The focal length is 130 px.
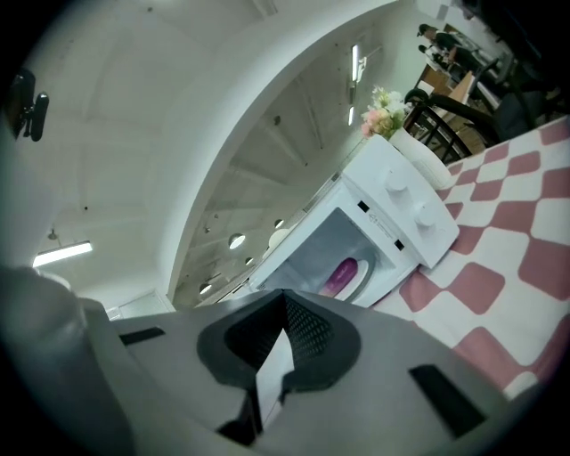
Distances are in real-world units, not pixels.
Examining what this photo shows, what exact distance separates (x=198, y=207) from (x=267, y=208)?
435.3 cm

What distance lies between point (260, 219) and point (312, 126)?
166.16 inches

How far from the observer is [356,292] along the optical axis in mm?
269

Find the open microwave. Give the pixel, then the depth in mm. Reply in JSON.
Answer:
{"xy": [392, 209], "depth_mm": 185}

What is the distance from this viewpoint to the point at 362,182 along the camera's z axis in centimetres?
19.5

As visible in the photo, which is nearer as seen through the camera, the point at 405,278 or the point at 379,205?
the point at 379,205

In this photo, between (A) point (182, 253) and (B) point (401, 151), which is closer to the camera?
(B) point (401, 151)

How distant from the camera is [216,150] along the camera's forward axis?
1183 millimetres

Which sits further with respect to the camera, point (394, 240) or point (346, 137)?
point (346, 137)

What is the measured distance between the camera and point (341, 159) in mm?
4489

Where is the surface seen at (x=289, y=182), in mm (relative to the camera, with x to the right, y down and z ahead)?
(125, -1744, 5309)

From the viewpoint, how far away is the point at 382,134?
332 millimetres

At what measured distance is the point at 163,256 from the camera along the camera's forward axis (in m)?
1.92

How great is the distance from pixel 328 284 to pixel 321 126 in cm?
505.2

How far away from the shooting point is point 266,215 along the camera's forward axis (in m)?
5.88

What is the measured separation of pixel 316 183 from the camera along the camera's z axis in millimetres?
4974

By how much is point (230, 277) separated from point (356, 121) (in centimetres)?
772.2

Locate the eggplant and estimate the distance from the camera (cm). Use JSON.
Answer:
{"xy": [340, 275], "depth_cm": 31.2}

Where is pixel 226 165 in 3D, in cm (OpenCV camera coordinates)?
(-66.8, -67.6, 137.5)
